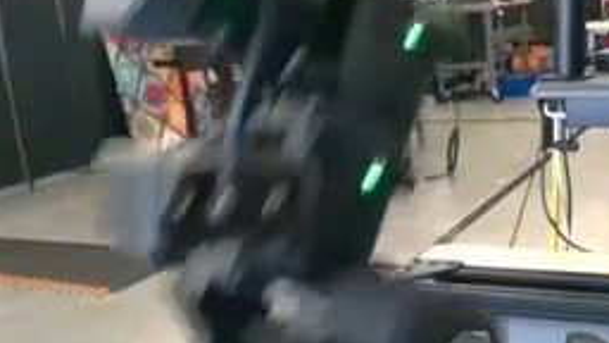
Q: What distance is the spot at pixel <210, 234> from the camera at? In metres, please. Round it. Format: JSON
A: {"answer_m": 0.28}
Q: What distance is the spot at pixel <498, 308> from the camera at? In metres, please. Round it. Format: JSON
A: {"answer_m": 0.69}
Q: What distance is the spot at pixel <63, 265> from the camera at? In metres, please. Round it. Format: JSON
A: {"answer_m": 3.98}
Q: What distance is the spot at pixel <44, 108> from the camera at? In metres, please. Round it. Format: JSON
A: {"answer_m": 5.69}
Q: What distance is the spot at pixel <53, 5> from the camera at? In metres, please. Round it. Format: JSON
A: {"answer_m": 5.70}
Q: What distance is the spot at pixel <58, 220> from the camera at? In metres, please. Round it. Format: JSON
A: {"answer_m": 4.92}
